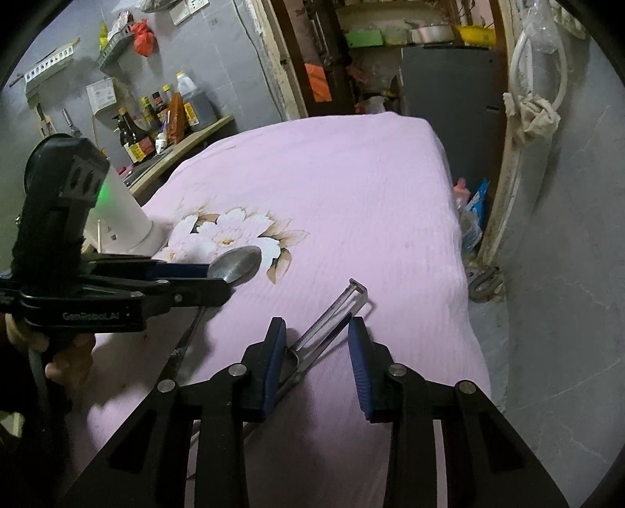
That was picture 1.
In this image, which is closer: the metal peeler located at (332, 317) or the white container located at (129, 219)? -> metal peeler
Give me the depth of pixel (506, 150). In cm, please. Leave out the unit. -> 51.4
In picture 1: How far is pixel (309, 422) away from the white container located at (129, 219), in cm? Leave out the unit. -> 27.2
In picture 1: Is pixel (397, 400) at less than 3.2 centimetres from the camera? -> no
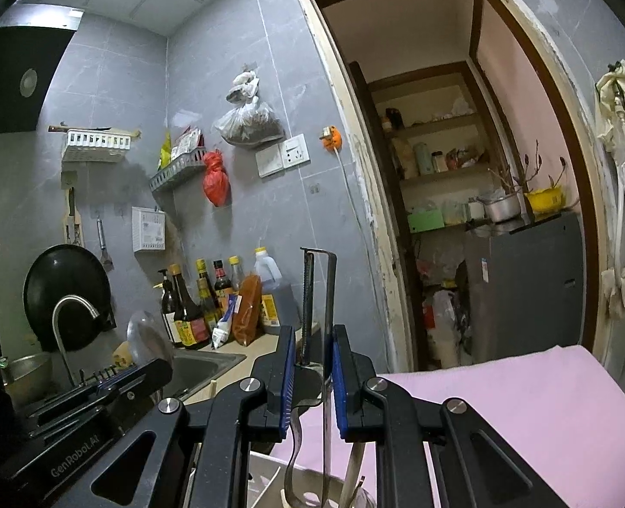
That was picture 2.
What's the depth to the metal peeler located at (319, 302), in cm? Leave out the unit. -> 11.6
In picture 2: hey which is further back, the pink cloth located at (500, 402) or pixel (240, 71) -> pixel (240, 71)
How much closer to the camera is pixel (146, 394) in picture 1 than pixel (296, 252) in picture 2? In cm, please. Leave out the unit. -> 65.9
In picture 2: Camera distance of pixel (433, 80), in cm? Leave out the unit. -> 157.0
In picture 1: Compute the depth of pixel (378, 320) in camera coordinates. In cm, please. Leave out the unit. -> 12.8
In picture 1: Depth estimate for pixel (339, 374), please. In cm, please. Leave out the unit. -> 11.1
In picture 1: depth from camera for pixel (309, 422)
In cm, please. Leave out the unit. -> 9.8
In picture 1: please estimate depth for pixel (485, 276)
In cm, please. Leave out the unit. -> 82.0
